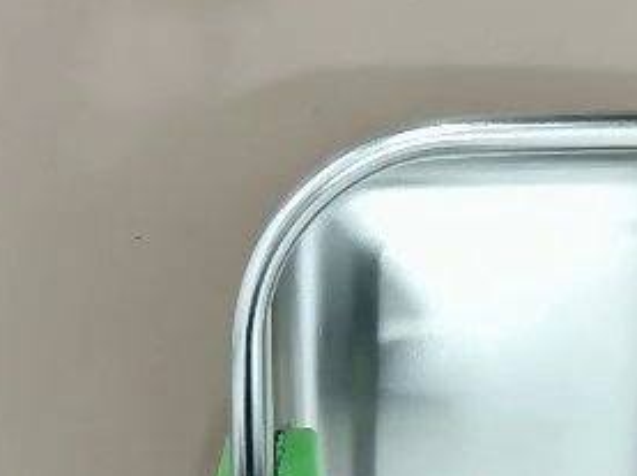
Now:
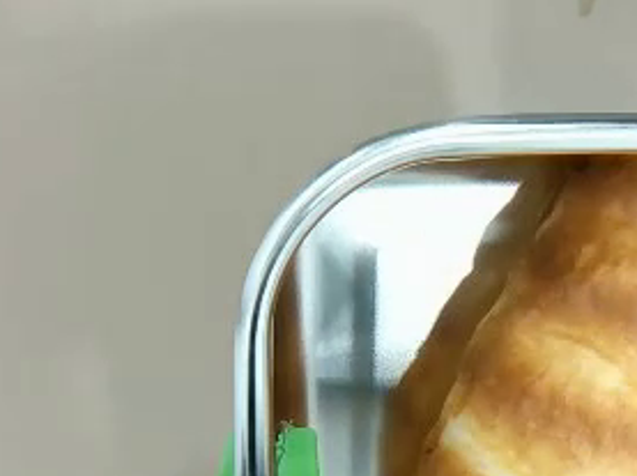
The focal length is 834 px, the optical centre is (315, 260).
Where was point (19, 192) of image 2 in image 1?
out of view
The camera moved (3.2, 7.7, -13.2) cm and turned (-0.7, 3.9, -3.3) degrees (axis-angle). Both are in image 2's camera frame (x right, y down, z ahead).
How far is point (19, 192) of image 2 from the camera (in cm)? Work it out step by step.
In image 1: out of view, so can't triangulate
Depth by eye ≈ 30.5 cm
